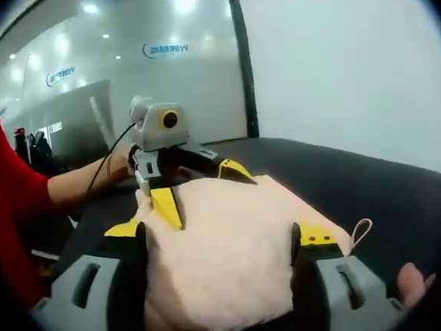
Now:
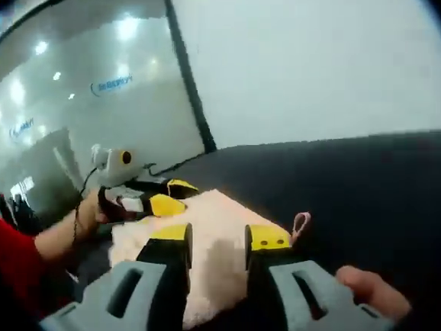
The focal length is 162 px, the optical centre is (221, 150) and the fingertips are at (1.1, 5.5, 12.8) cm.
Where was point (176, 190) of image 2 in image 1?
[230, 174]
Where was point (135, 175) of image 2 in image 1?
[177, 143]
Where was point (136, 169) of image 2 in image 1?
[178, 136]
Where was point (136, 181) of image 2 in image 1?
[178, 149]
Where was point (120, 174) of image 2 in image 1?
[156, 138]
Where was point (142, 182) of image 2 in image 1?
[186, 152]
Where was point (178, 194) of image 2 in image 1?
[231, 178]
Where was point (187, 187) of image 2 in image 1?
[243, 174]
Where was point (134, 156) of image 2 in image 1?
[181, 121]
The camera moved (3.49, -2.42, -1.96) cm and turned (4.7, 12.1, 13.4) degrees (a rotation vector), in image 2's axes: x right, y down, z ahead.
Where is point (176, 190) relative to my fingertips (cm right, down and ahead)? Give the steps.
In image 1: (230, 174)
Lens distortion: too large to triangulate
Depth ≈ 27.2 cm
Right of the camera ≈ -7.9 cm
Down from the camera ≈ 7.0 cm
Offset = (right, down, depth) − fingertips = (-7.9, 7.0, 27.2) − (1.1, 5.5, 12.8) = (-9.0, 1.5, 14.4) cm
Between the fingers? no
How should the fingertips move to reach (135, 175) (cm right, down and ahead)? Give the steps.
In image 1: (177, 143)
Lens distortion: too large to triangulate
Depth ≈ 27.1 cm
Right of the camera ≈ -16.2 cm
Down from the camera ≈ 4.7 cm
Offset = (right, down, depth) − fingertips = (-16.2, 4.7, 27.1) − (1.1, 5.5, 12.8) = (-17.3, -0.8, 14.3) cm
Between the fingers? no
